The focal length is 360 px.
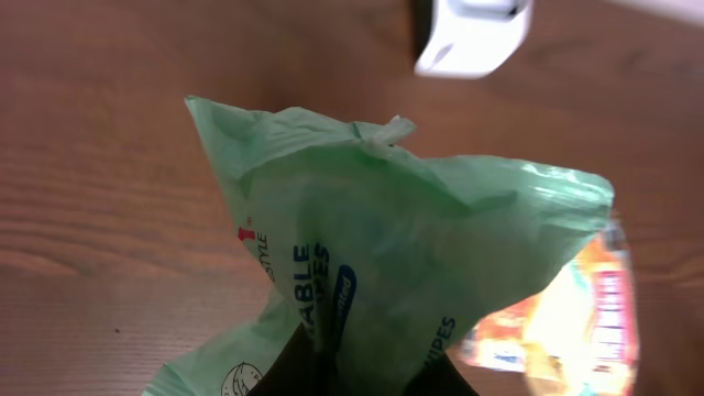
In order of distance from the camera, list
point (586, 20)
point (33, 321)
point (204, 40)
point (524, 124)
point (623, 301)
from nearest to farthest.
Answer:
point (33, 321) → point (204, 40) → point (623, 301) → point (524, 124) → point (586, 20)

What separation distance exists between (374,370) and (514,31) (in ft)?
1.060

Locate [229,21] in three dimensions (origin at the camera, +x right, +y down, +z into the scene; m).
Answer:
(-0.107, -0.151, 0.302)

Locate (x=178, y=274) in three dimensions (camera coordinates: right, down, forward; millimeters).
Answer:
(-134, 57, 270)

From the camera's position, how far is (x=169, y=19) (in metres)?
0.289

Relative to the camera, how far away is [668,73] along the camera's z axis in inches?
17.37

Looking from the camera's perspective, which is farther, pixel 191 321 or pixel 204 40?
pixel 204 40

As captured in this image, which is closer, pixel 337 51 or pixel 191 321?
pixel 191 321

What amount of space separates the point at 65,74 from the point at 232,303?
213mm

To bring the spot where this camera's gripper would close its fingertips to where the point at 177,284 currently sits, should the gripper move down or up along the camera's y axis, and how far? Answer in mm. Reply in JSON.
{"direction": "down", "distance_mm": 31}

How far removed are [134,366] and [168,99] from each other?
203 millimetres

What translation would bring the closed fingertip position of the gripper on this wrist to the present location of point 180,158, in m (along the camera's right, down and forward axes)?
(-0.136, -0.065, 0.184)

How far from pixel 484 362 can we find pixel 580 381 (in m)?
0.094

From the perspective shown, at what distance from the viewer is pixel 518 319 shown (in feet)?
1.015

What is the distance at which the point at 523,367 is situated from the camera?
0.995 feet

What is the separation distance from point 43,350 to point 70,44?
0.223 meters

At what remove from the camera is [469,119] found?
0.355m

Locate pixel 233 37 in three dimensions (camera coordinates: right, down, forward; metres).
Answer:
(-0.103, -0.137, 0.302)

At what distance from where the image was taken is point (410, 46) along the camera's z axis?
1.134ft

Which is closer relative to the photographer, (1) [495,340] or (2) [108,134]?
(2) [108,134]

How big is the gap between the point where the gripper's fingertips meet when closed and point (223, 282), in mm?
211

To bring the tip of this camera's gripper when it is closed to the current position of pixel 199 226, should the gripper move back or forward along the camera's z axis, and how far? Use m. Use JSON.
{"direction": "forward", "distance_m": 0.183}

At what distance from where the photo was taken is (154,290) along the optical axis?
0.868ft

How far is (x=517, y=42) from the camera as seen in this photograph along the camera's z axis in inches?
12.33

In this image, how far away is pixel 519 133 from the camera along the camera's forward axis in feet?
1.213

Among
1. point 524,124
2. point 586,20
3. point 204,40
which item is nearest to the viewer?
point 204,40

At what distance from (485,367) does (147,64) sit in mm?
393
